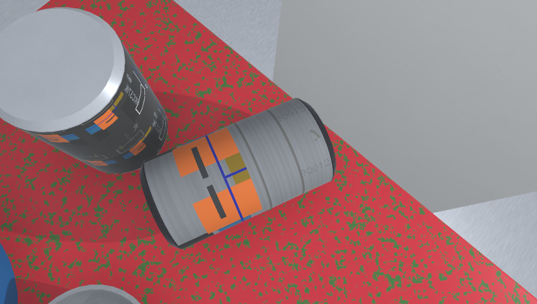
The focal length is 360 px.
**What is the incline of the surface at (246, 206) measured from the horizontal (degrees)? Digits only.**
55

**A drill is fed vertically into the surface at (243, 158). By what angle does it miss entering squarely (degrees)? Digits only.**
0

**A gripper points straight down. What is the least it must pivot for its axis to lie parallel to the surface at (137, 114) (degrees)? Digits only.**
0

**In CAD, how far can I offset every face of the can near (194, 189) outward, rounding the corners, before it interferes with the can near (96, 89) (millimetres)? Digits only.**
10

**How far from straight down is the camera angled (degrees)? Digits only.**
16

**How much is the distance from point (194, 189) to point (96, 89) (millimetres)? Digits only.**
78

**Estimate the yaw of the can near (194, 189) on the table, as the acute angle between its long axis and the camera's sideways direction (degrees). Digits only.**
25

